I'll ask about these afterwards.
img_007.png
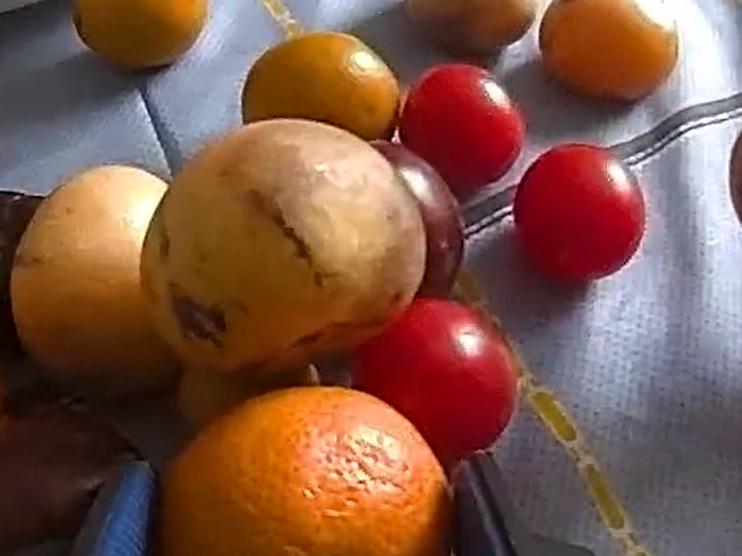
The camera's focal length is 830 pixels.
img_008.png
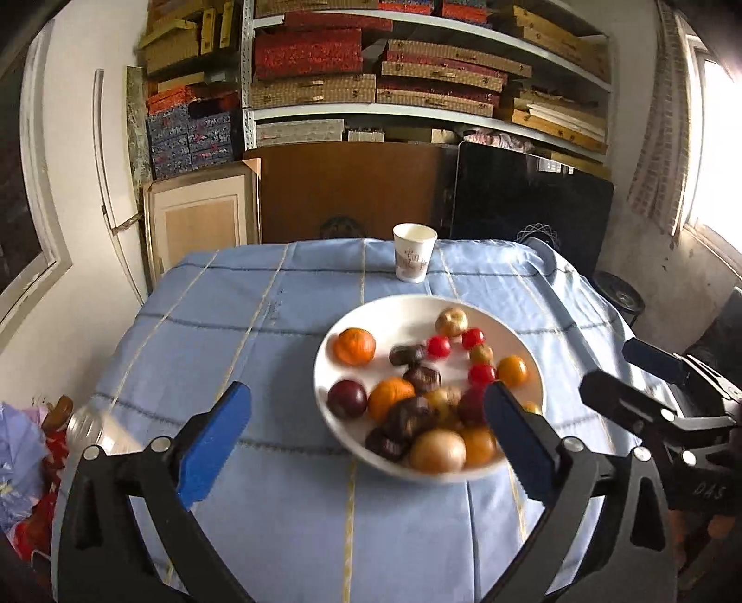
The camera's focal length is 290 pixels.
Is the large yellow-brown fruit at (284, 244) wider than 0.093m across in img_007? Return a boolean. false
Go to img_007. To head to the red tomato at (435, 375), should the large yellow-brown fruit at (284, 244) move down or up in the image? down
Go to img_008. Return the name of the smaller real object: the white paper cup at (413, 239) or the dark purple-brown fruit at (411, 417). the dark purple-brown fruit
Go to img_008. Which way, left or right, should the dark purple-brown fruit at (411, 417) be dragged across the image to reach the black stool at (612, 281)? right
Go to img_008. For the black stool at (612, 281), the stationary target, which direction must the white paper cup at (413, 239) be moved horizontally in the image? right
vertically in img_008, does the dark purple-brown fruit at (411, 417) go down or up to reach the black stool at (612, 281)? up
